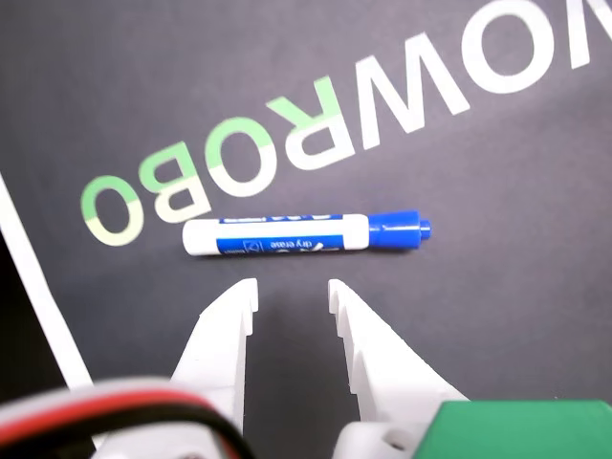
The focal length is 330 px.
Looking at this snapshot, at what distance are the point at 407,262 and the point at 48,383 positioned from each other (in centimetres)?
23.7

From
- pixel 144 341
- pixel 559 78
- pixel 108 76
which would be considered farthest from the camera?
pixel 144 341

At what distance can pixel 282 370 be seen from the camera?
0.611 feet

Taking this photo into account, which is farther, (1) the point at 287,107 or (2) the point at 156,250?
(2) the point at 156,250

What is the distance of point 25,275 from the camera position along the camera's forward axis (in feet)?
0.665

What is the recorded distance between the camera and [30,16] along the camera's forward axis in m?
0.177

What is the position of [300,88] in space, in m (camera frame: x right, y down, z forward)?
(-0.002, -0.071, 0.162)

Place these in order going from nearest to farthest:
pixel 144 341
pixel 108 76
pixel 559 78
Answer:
pixel 559 78
pixel 108 76
pixel 144 341

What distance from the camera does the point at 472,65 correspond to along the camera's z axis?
0.149m

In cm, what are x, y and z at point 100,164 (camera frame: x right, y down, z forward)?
(-11.2, -3.8, 18.4)

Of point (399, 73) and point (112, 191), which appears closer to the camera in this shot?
point (399, 73)

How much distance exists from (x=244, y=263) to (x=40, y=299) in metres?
0.134

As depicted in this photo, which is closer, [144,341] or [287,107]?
[287,107]

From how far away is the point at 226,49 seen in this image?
16.4cm

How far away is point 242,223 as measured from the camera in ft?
0.531

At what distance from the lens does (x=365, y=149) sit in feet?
0.530

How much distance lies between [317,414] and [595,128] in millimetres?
196

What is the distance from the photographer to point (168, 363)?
196 mm

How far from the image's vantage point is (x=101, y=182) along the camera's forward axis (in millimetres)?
185

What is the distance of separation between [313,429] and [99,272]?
153mm

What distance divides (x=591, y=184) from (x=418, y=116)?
0.083 m

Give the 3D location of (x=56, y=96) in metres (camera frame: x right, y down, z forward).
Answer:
(-0.136, -0.076, 0.181)

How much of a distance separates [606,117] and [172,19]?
20.8 centimetres
